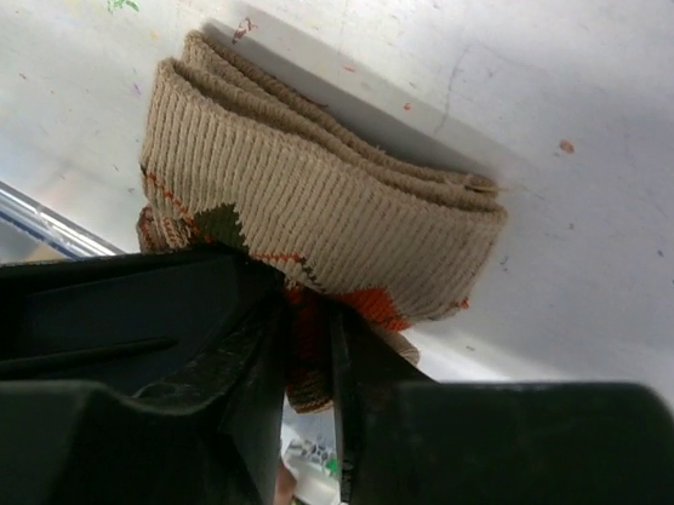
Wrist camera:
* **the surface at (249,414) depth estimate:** 72 millimetres
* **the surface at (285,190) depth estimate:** 96 millimetres
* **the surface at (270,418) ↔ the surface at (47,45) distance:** 116 millimetres
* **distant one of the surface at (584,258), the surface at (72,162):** The surface at (72,162)
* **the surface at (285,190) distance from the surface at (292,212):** 5 millimetres
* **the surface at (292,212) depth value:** 98 millimetres
